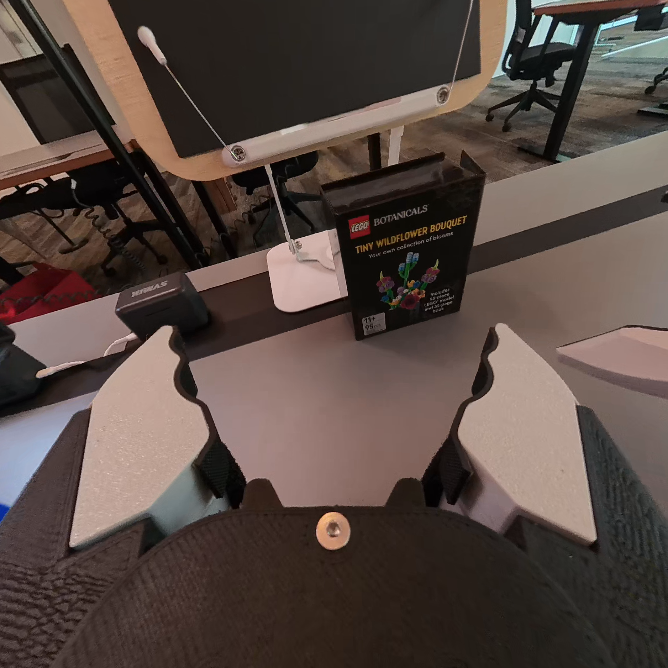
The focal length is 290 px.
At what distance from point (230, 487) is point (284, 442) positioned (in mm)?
49

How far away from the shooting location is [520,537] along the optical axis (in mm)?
53

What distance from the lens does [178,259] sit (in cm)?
197.4

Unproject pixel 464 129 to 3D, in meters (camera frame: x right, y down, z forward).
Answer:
(1.260, -1.970, 2.762)

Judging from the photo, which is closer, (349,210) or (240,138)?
(349,210)

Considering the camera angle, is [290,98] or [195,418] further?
[290,98]

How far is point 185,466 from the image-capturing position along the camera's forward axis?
64mm

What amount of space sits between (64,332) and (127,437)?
0.455 metres

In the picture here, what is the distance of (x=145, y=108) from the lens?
230mm

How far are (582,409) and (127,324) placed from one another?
0.373 metres

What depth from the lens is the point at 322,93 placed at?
244mm

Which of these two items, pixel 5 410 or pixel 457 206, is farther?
pixel 5 410

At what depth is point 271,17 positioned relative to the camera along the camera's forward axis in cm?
21.7

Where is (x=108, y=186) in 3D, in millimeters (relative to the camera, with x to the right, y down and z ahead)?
(-978, -637, 1247)

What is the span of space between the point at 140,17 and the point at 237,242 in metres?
1.934

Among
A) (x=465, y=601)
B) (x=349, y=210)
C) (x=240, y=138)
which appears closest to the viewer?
(x=465, y=601)

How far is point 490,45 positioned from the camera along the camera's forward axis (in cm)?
26.2

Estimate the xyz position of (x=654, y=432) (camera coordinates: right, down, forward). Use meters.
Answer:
(0.215, 0.066, 0.192)

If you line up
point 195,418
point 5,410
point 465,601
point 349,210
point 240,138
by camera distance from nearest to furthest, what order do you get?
point 465,601 < point 195,418 < point 349,210 < point 240,138 < point 5,410

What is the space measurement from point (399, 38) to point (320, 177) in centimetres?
263.4

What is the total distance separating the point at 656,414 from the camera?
199 millimetres

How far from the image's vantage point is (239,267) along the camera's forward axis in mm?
430

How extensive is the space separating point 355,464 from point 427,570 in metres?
0.178
